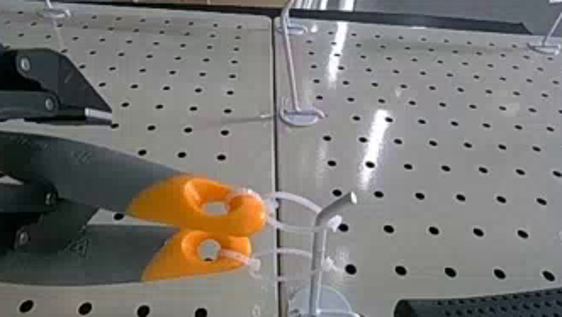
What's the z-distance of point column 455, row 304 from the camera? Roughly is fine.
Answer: About 15 cm.
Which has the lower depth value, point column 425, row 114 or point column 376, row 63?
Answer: Point column 425, row 114 is nearer.
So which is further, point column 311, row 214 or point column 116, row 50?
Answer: Point column 116, row 50 is further.
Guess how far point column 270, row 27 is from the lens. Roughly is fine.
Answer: Roughly 43 cm.
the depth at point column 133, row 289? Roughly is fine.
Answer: It's 19 cm away.
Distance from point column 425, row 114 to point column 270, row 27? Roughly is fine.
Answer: roughly 20 cm
